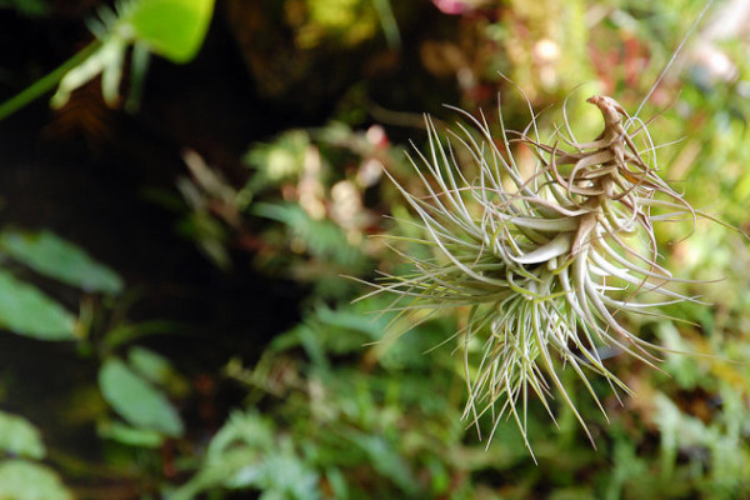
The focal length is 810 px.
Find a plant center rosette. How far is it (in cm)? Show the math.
Pixel: (540, 254)
Edge pixels: (490, 439), (590, 99)
Span in the image = √((590 − 490)² + (439 − 99)²) = 354 px
True span ≈ 15.0 cm
Depth = focal length × true span ÷ span in the image = 810 × 15.0 ÷ 354 = 34.3 cm
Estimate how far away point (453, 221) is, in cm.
35.2
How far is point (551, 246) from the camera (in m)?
0.330
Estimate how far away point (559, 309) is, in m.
0.345
